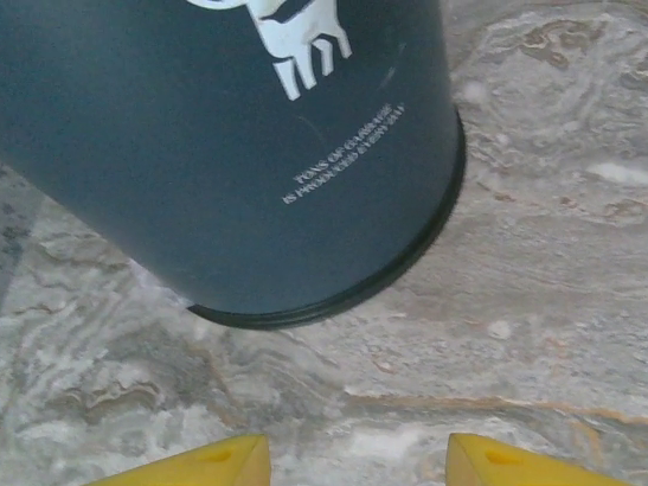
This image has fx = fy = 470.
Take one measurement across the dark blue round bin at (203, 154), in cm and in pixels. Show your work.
Actual size ≈ 22.8 cm
Edges: (7, 164), (466, 164)
Size in the image = 466 - 7 = 459 px
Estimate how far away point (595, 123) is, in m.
0.277
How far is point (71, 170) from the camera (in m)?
0.163
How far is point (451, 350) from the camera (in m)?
0.240
